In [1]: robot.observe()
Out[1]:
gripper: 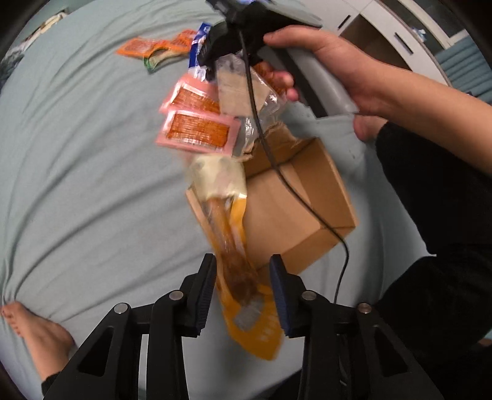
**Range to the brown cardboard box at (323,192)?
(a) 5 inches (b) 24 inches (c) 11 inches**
(c)

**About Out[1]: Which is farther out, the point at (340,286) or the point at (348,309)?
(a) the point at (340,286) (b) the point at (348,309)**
(a)

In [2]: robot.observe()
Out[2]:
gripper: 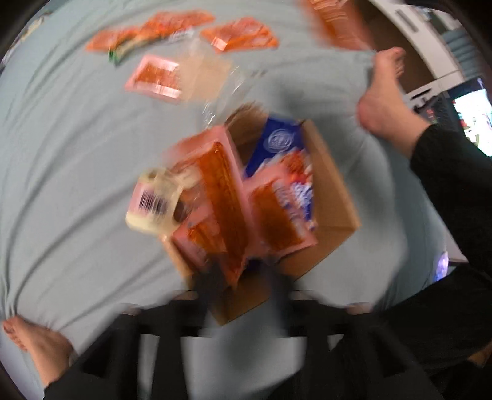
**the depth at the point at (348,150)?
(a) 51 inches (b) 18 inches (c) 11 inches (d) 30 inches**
(c)

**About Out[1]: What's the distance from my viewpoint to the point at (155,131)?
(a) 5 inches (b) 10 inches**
(b)

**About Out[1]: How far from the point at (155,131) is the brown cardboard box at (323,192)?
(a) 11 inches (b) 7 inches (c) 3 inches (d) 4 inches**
(a)

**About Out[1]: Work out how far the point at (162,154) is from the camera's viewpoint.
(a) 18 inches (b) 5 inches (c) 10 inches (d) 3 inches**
(c)

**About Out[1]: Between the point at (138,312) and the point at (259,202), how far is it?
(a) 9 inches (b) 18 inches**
(a)

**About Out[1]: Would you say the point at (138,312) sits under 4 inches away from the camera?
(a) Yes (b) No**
(a)

